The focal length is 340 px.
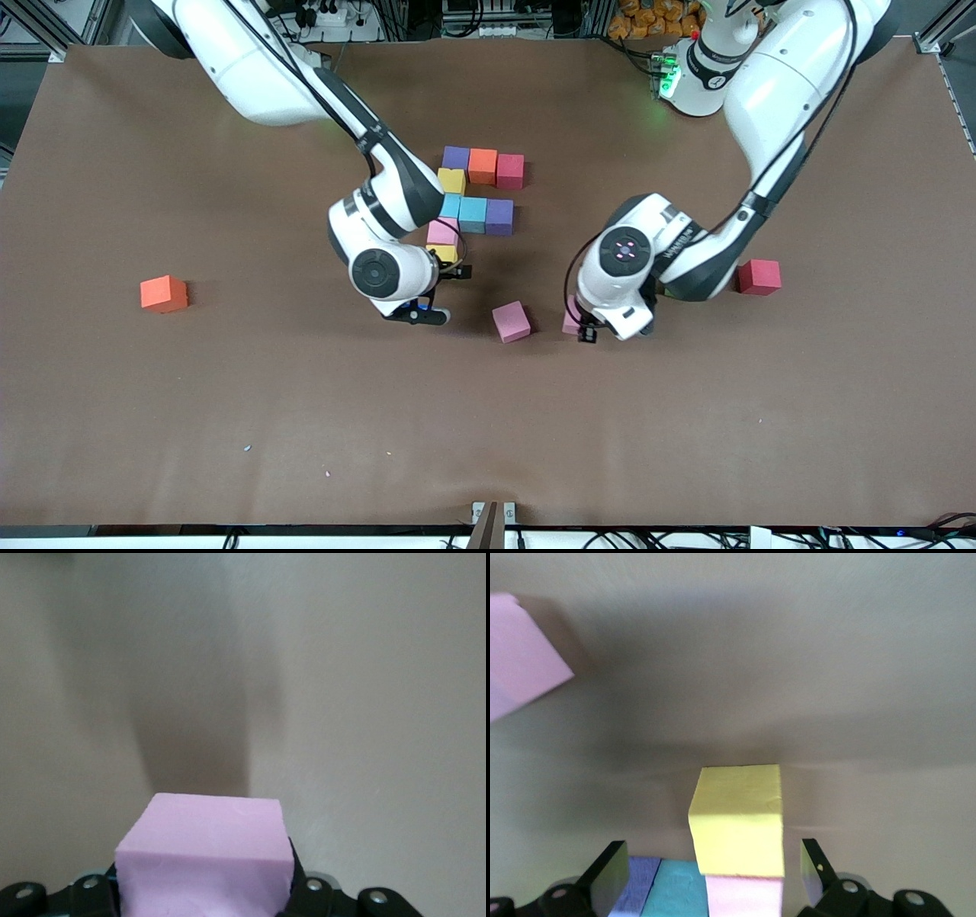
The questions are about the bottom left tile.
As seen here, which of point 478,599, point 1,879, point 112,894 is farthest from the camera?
point 1,879

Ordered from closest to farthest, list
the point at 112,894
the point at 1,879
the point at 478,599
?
the point at 112,894
the point at 478,599
the point at 1,879

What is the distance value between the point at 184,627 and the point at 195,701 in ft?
0.161

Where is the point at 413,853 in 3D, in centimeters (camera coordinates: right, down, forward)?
(12.3, 8.5, 24.5)

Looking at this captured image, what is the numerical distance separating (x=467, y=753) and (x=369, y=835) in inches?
3.42

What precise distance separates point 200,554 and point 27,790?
0.663ft

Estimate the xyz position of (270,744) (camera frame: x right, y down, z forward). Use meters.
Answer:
(0.019, 0.006, 0.233)

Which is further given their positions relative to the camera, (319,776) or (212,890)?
(319,776)

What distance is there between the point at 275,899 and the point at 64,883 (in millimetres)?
204

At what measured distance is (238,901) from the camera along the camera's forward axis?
114mm

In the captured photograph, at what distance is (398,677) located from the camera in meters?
0.227

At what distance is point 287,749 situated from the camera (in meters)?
0.234

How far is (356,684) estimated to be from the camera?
228 mm

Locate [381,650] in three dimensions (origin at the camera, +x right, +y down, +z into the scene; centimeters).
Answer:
(9.1, -5.6, 22.5)

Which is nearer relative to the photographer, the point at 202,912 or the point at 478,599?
the point at 202,912

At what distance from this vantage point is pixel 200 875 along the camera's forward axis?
11.2 cm

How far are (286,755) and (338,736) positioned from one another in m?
0.038

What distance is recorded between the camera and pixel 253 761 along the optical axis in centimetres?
23.5

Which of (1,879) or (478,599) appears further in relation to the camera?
(1,879)

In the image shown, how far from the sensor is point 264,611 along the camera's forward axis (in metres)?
0.220

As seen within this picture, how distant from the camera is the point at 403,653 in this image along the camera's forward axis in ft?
0.738

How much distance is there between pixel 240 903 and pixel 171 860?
0.091ft

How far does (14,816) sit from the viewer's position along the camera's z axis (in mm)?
239
